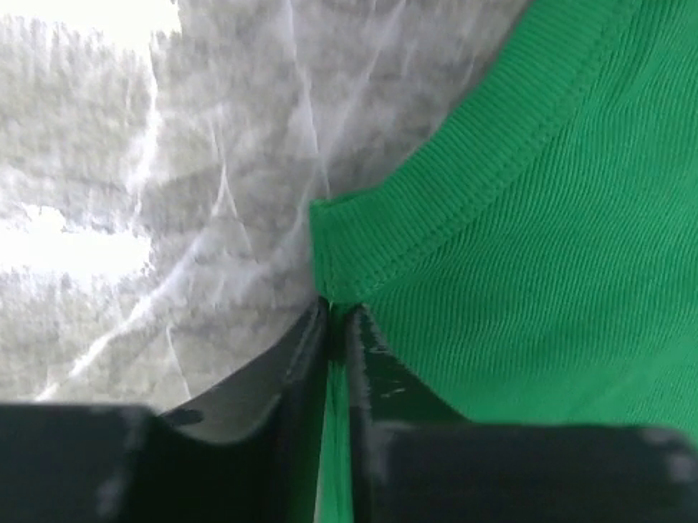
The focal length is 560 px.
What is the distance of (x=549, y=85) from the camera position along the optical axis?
0.139 meters

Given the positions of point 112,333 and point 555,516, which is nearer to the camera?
point 555,516

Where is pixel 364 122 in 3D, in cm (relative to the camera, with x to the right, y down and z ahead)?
(0.4, -3.4, 13.6)

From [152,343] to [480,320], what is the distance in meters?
0.092

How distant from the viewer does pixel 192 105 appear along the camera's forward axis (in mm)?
128

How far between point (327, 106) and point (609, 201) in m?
0.084

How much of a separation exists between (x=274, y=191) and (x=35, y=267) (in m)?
0.060

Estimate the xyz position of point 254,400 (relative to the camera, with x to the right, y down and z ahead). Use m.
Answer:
(-0.014, 0.021, 0.084)

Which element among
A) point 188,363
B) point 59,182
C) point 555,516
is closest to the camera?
point 555,516

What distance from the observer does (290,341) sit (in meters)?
0.114

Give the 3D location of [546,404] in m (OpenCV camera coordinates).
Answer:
(0.065, 0.047, 0.183)

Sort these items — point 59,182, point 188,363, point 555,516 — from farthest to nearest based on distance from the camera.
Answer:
1. point 188,363
2. point 59,182
3. point 555,516

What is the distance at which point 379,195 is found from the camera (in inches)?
5.65

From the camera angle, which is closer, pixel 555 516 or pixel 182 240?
pixel 555 516

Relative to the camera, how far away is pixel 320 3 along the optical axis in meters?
0.124

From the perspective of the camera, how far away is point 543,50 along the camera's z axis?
13.5 centimetres

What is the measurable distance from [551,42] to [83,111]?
111mm

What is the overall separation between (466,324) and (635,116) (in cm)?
7.3

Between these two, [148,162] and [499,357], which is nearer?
[148,162]

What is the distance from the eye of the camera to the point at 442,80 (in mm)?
135

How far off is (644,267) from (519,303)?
0.133ft

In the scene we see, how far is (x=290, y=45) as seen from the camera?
0.414ft

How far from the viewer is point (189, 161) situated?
0.434 ft
